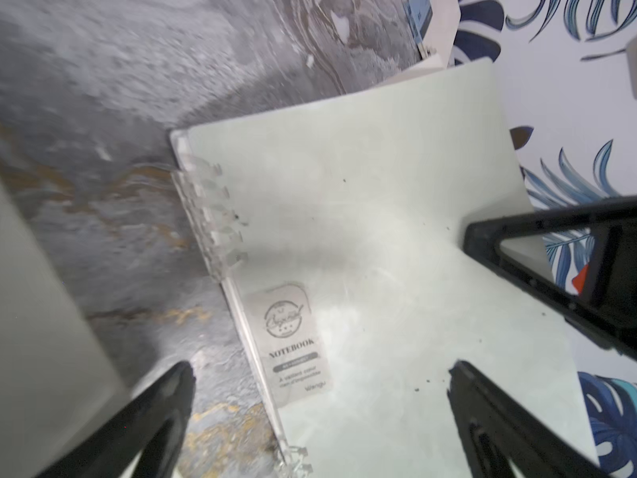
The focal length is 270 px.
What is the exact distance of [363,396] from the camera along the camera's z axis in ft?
0.511

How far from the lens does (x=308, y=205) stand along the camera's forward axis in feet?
0.444

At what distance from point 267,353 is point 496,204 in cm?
15.2

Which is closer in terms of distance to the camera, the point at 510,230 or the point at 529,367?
the point at 510,230

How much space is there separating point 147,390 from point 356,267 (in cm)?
9.8

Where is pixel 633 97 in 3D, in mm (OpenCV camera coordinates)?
(409, -171, 329)

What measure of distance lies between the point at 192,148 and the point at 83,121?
34mm

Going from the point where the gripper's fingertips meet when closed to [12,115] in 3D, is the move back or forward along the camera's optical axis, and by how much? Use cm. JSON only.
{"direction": "back", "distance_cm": 2.2}

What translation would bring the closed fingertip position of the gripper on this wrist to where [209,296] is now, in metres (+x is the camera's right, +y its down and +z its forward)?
(-0.050, -0.023, 0.022)

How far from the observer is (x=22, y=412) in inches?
3.15

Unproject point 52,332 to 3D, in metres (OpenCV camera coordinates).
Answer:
(-0.080, 0.026, 0.084)

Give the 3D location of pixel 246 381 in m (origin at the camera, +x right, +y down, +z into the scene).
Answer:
(-0.035, 0.065, 0.135)

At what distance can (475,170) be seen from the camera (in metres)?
0.152

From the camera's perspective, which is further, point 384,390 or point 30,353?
point 384,390

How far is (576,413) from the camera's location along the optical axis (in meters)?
0.172

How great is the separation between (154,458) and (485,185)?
0.186 m

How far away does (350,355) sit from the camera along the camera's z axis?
15.0 centimetres

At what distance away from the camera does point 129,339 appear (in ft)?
0.322

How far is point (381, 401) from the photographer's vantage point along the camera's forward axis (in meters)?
0.158

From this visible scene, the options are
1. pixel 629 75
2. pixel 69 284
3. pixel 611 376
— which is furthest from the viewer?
pixel 611 376

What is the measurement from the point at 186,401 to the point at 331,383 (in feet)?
0.263

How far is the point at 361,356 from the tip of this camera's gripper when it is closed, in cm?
6.1

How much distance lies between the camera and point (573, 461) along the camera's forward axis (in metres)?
0.057

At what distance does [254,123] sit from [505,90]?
472 millimetres

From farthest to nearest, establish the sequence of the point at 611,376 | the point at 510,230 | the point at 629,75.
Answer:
the point at 611,376 > the point at 629,75 > the point at 510,230

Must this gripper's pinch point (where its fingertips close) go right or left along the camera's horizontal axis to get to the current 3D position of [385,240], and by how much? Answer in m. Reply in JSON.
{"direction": "right", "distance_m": 0.035}

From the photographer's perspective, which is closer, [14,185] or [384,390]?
[14,185]
